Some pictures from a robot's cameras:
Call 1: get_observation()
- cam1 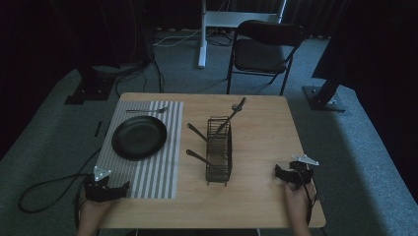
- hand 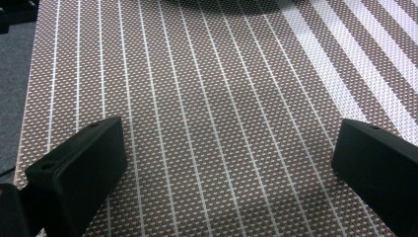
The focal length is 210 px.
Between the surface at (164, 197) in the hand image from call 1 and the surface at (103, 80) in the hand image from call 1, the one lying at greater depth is the surface at (103, 80) in the hand image from call 1.
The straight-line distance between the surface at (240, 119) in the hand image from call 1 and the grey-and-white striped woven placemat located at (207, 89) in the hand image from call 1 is 24 mm.
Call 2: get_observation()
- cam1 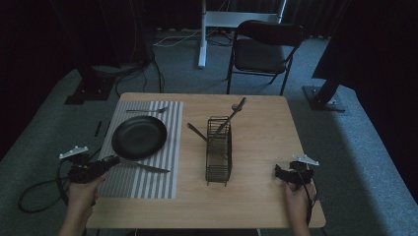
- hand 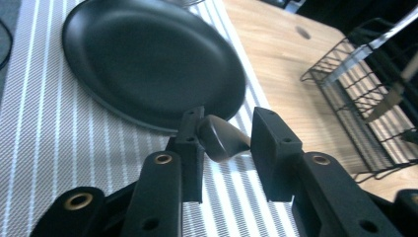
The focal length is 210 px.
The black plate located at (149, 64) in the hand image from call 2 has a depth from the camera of 257 mm.
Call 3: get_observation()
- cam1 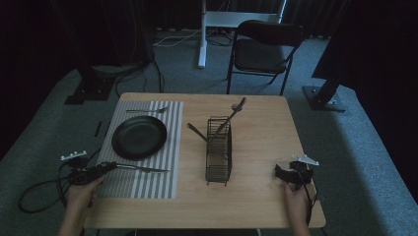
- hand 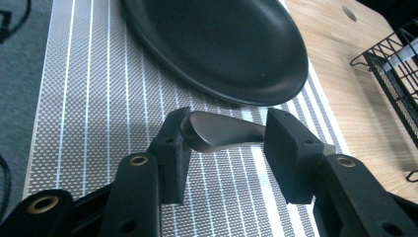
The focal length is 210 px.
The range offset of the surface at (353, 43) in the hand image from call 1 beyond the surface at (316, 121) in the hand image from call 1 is 22 mm.
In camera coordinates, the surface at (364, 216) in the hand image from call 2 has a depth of 49 mm.
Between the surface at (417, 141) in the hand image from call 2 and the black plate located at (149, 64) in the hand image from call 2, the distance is 564 mm.
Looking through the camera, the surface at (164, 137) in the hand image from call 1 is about 101 mm away.
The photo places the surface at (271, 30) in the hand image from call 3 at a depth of 267 mm.
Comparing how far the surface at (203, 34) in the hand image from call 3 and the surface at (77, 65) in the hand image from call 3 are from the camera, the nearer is the surface at (77, 65) in the hand image from call 3.
